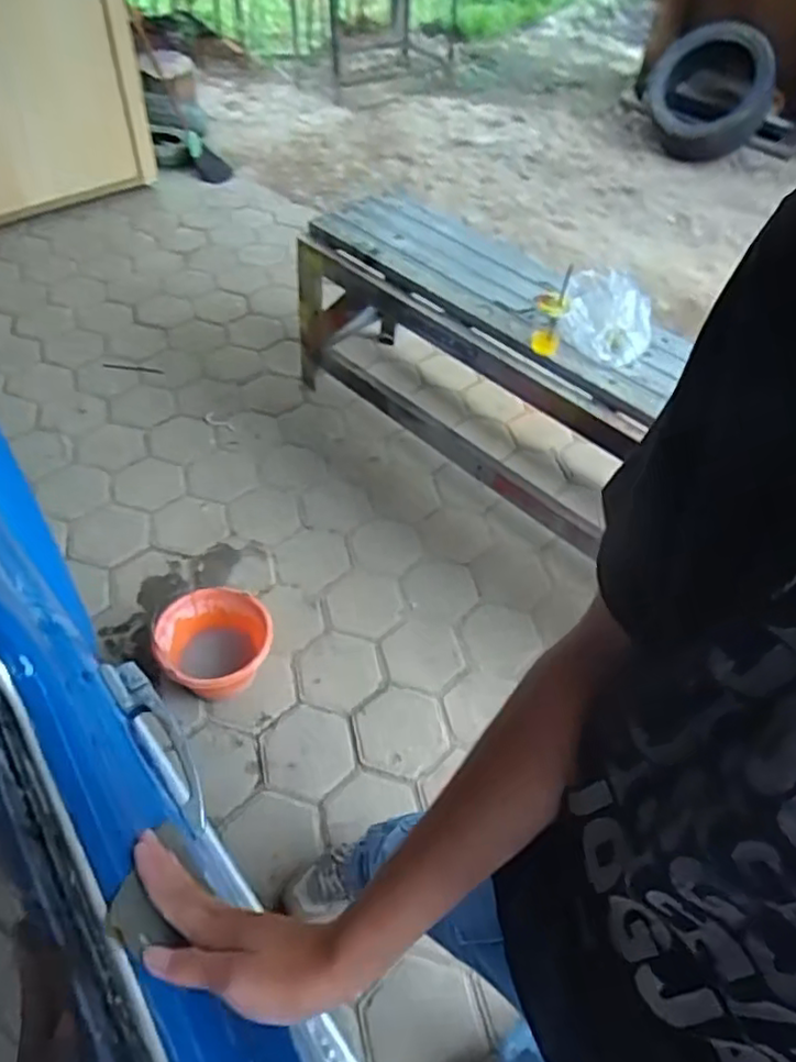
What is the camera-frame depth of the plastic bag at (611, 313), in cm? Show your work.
Edge pixels: (612, 269), (612, 368)
Physical size parallel to the image plane ≈ 22.6 cm
Size in the image = 368 - 269 = 99 px
Focal length ≈ 690 px
Distance = focal length * physical size / size in the image = 690 * 22.6 / 99 = 157.5 cm
